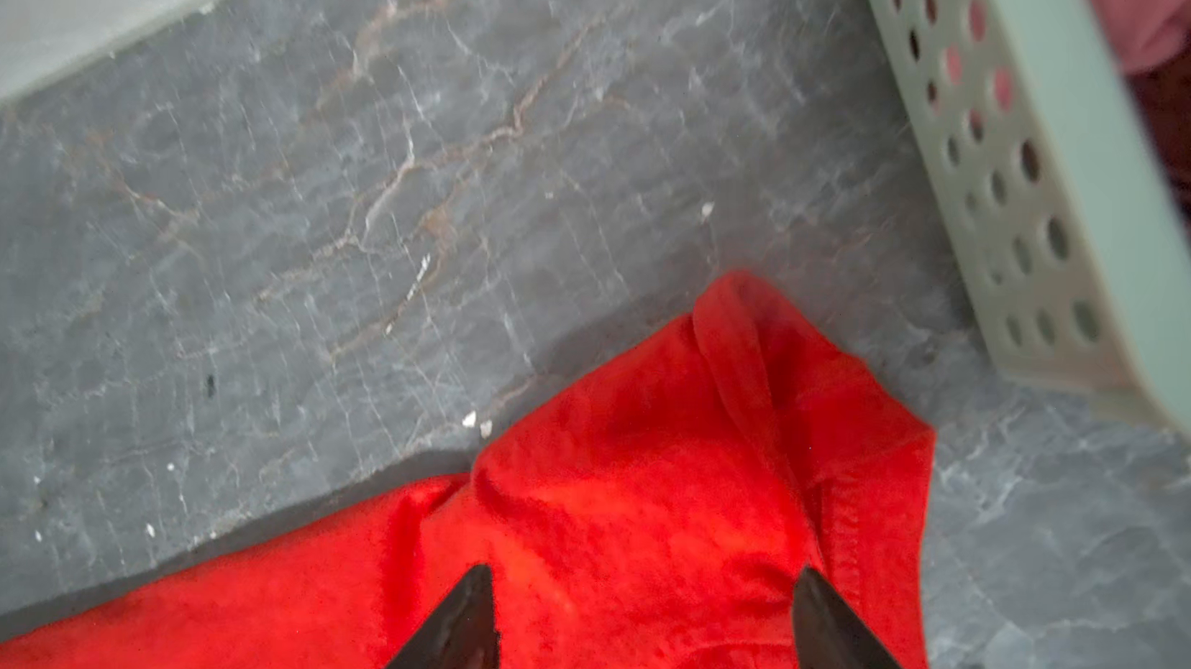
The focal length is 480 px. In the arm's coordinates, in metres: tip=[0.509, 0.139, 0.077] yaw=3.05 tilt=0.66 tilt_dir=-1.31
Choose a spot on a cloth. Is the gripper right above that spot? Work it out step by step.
Cloth: pixel (729, 460)
Going straight down, the gripper lands at: (677, 529)
Offset right in the picture ≈ 0.015 m
Offset up in the picture ≈ 0.018 m
Picture right, in the arm's axes = (cos(yaw), sin(yaw)) = (cos(3.05), sin(3.05)) = (-0.996, 0.091)
Picture up, in the arm's axes = (-sin(yaw), cos(yaw)) = (-0.091, -0.996)
Move = offset right · picture right + offset up · picture up = 0.015 · (-0.996, 0.091) + 0.018 · (-0.091, -0.996) = (-0.017, -0.017) m
Target = tip + move = (0.509, 0.139) + (-0.017, -0.017) = (0.492, 0.122) m
Distance to move = √((-0.017)² + (-0.017)²) = 0.024 m
Lined up (within 0.02 m)? 0.024 ≥ 0.02, so no
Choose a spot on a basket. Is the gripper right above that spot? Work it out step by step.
Basket: pixel (1007, 4)
Going straight down, the gripper lands at: (677, 529)
Offset right in the picture ≈ 0.062 m
Offset up in the picture ≈ 0.088 m
Picture right, in the arm's axes = (cos(yaw), sin(yaw)) = (cos(3.05), sin(3.05)) = (-0.996, 0.091)
Picture up, in the arm's axes = (-sin(yaw), cos(yaw)) = (-0.091, -0.996)
Move = offset right · picture right + offset up · picture up = 0.062 · (-0.996, 0.091) + 0.088 · (-0.091, -0.996) = (-0.070, -0.082) m
Target = tip + move = (0.509, 0.139) + (-0.070, -0.082) = (0.439, 0.057) m
Distance to move = √((-0.070)² + (-0.082)²) = 0.108 m
Lined up (within 0.02 m)? 0.108 ≥ 0.02, so no
